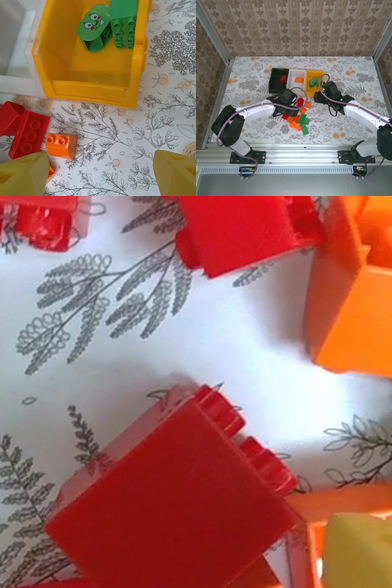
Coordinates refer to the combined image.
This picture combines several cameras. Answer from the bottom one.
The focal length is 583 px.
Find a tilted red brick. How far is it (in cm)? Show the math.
Location: (172, 511)
Endpoints: (95, 583), (253, 440)
Apparent size = sqrt((253 - 95)**2 + (583 - 440)**2) = 213 px
Physical size ~ 4.2 cm
Distance = focal length * physical size / apparent size = 583 * 4.2 / 213 = 11.5 cm
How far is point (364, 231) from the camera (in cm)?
13.0
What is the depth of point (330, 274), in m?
0.13
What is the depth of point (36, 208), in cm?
11.2
